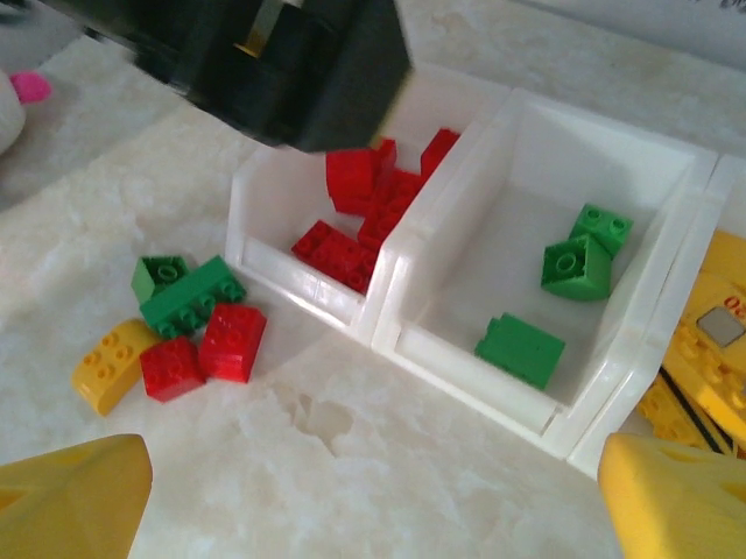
- From fingertips to the green lego at column 514, row 346, what's the distance in centimeters?
- around 18.2 cm
- Does the yellow studded lego at column 107, row 372 lie left or right of the jaws?
- left
- If the hand keeps moving straight where it points, how far until the fingertips are level with the yellow studded lego at column 107, row 372 in centimeters?
- around 17.3 cm
